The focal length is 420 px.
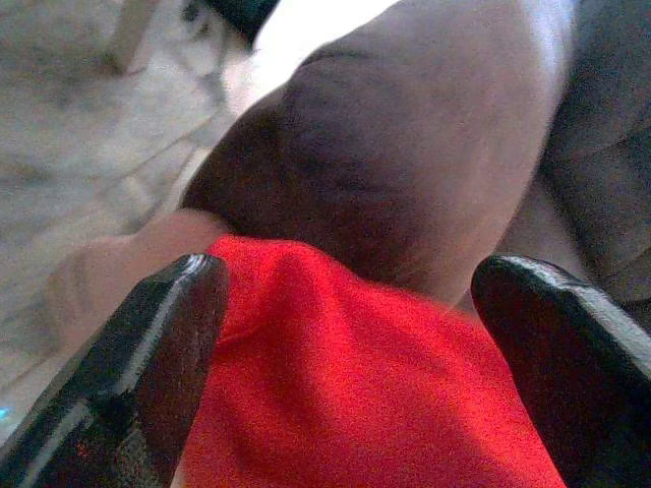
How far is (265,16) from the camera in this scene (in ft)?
2.64

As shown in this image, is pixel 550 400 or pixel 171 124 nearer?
pixel 550 400

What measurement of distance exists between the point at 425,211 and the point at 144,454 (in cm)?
24.9

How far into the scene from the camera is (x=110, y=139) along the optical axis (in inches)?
27.75

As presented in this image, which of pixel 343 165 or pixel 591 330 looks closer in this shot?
pixel 591 330

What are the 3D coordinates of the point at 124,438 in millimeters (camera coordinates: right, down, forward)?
(-29, 28, 57)

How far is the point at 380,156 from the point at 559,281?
0.20 meters

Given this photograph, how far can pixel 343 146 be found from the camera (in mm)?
267

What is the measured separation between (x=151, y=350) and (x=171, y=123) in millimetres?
802

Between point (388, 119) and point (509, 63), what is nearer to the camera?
point (388, 119)

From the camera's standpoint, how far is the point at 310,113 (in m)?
0.27

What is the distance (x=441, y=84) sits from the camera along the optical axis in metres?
0.30

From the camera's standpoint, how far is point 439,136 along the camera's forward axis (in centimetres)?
28.9

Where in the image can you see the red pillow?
(346, 398)

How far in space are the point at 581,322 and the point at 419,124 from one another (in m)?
0.23

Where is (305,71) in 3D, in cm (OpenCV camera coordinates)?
(-1.7, -12.2, 29.5)

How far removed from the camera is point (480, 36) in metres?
0.35

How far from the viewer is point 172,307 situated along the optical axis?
0.07 metres
